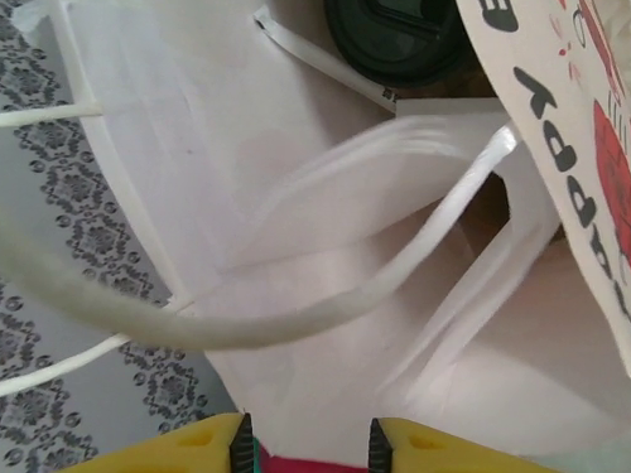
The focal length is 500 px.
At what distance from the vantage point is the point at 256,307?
0.191 metres

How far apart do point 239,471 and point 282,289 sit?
125mm

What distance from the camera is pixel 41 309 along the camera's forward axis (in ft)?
1.498

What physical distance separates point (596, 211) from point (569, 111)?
0.026 metres

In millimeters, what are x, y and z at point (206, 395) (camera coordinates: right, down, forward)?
(-126, 183, 561)

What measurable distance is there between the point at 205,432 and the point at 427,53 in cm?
20.6

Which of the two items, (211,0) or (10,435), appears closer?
(211,0)

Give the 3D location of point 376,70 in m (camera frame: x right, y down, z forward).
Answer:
(0.031, -0.084, 0.257)

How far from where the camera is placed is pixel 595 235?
11.3 cm

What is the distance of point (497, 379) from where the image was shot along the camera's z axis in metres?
0.139

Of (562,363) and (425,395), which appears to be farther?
(425,395)

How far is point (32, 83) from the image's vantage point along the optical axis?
1.694 feet

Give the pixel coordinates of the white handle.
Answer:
(279, 319)

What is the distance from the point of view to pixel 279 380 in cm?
18.1

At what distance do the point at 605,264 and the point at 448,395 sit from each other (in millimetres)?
61

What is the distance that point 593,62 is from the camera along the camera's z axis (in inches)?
6.99

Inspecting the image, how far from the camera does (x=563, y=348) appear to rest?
13.1cm

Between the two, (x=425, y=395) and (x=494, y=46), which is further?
(x=425, y=395)
